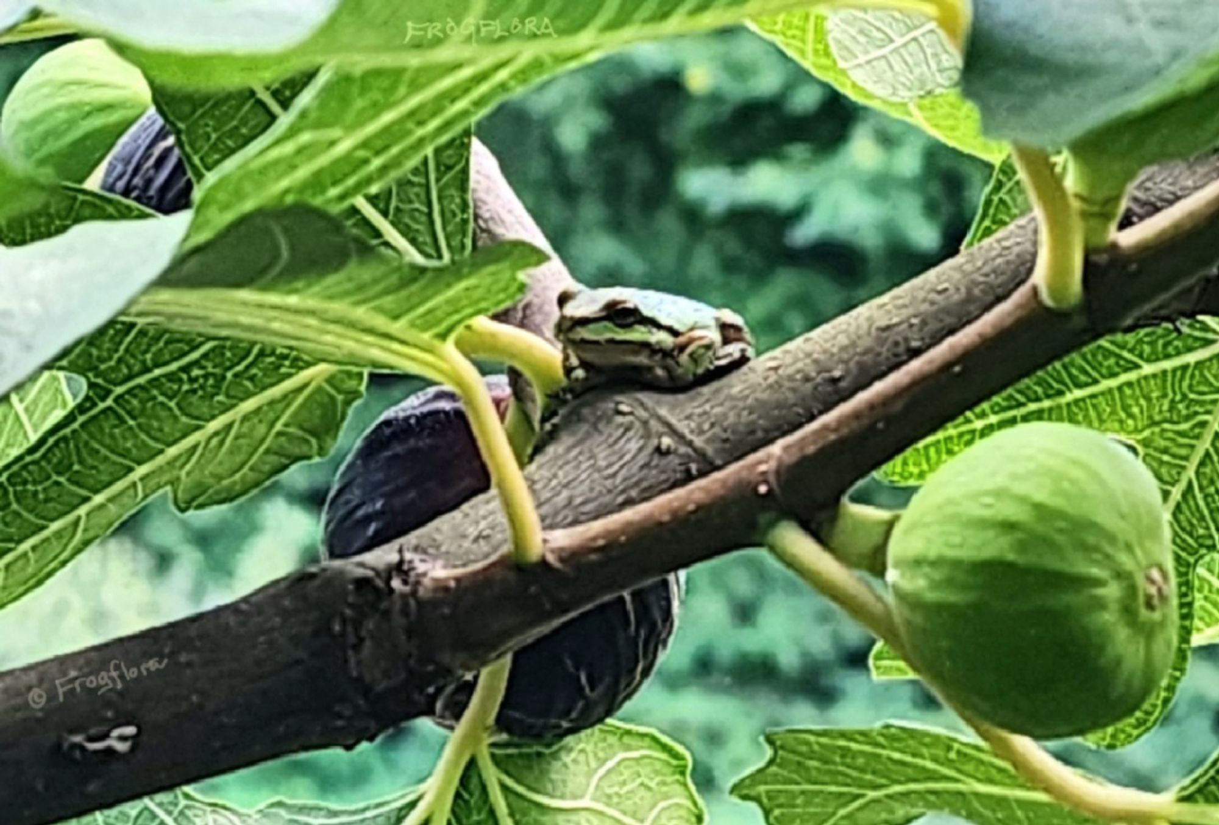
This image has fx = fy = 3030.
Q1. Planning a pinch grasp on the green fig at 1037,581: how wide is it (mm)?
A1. 45 millimetres

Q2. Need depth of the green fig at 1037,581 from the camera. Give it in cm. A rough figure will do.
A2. 44 centimetres

